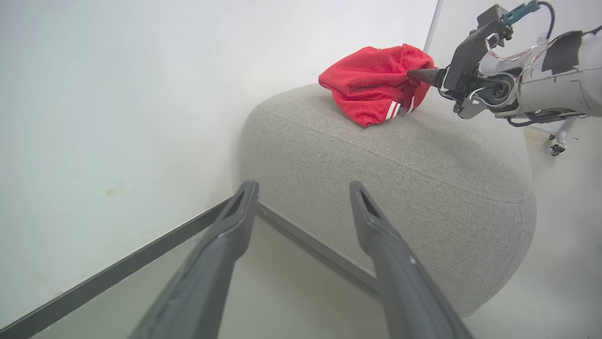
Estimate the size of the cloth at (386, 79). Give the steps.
Physical span ≈ 18.2 cm
Edge pixels: (337, 105), (430, 57)
Apparent span = √((430 − 337)² + (105 − 57)²) = 105 px
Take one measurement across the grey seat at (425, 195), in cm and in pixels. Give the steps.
Physical span ≈ 52.5 cm
Edge pixels: (242, 136), (533, 231)
Apparent span = √((533 − 242)² + (231 − 136)²) = 306 px
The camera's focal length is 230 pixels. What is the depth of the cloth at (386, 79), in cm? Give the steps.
Distance from the camera = focal length × physical span / apparent span = 230 × 18.2 / 105 = 39.9 cm
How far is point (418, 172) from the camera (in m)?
0.339
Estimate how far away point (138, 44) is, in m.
0.346
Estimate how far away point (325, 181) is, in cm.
41.2
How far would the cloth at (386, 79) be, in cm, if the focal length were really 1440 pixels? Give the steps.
Distance from the camera = focal length × physical span / apparent span = 1440 × 18.2 / 105 = 249.6 cm
